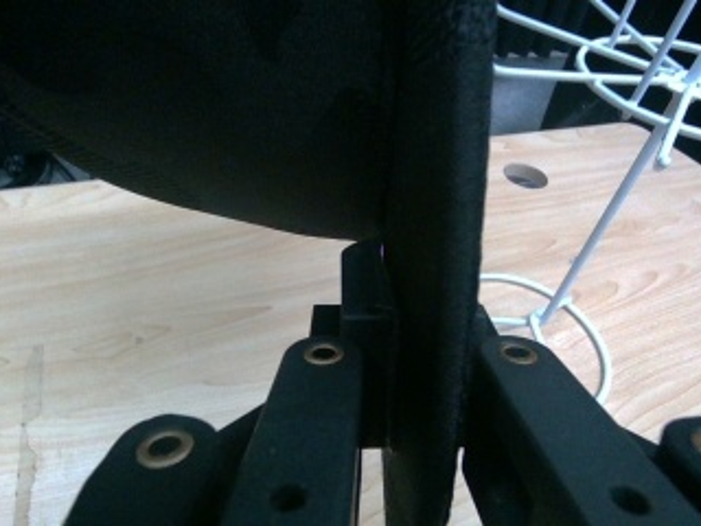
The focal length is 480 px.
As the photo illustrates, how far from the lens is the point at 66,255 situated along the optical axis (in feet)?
1.182

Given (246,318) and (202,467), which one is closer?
(202,467)

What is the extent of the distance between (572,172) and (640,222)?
3.80 inches

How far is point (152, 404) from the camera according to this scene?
0.280 metres

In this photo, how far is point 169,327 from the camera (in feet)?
1.056

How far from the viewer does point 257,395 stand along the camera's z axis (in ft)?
0.965

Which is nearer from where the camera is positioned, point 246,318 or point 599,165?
point 246,318

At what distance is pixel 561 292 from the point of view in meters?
0.306

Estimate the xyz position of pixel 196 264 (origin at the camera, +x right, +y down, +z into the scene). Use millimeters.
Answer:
(-121, 1, 368)

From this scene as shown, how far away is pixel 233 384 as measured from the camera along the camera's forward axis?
0.297 m

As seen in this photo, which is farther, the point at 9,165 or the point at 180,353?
the point at 9,165

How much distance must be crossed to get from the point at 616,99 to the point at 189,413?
0.890ft

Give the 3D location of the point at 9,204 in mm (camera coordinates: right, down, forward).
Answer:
(-288, -49, 395)

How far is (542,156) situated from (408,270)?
21.41 inches

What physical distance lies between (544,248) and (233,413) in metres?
0.308

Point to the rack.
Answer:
[673, 99]

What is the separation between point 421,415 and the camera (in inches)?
2.93

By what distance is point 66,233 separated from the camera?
378 millimetres

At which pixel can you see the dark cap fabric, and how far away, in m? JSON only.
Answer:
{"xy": [432, 220], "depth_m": 0.066}
